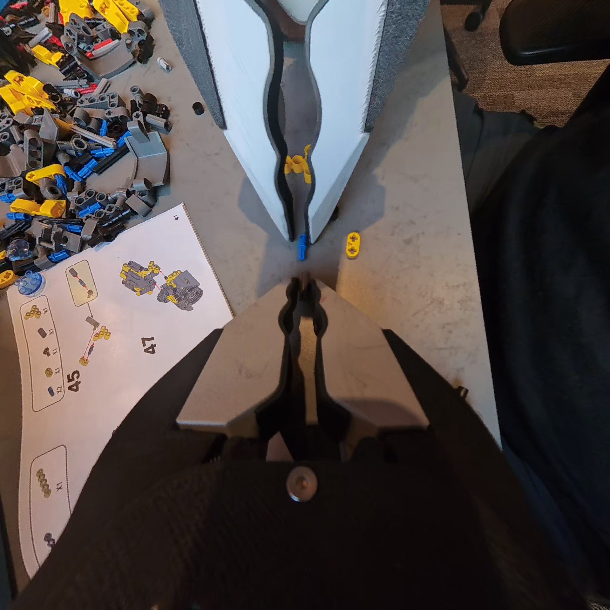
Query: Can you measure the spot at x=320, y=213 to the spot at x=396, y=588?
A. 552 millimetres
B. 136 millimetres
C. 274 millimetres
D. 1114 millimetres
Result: B. 136 millimetres
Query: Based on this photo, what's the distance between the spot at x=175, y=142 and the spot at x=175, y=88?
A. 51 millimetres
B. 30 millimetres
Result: A. 51 millimetres
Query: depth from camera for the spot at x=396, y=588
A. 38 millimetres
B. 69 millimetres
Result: A. 38 millimetres
